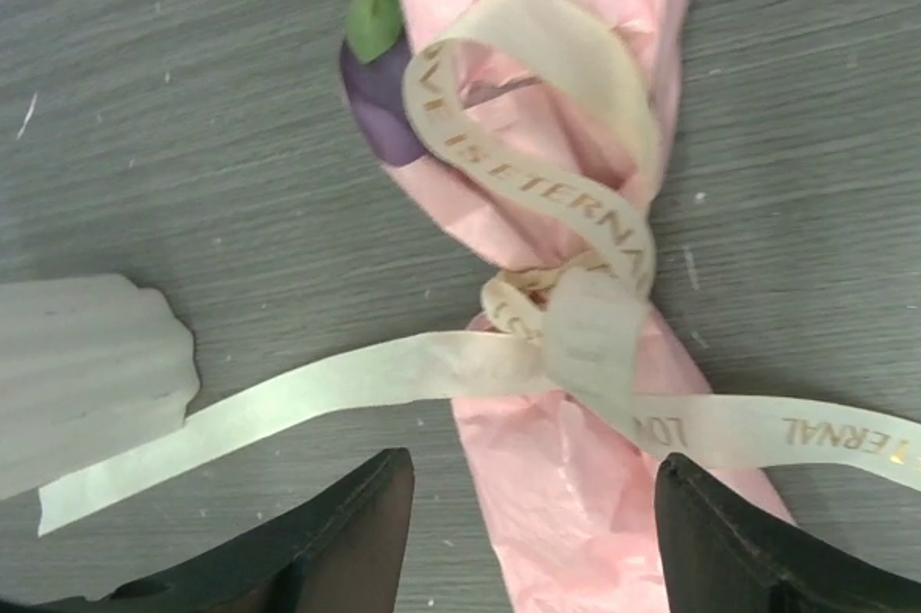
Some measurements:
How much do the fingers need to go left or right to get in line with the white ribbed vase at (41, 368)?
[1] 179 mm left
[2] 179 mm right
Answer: 1
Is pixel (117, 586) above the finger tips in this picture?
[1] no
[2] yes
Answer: 1
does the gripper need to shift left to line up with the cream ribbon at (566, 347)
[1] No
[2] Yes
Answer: 1
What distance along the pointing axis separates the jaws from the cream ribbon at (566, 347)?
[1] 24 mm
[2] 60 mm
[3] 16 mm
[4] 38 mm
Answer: 2
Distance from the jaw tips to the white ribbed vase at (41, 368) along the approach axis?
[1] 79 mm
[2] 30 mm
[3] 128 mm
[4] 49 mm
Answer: 1
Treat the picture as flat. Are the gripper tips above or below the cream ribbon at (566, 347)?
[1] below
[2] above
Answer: 1
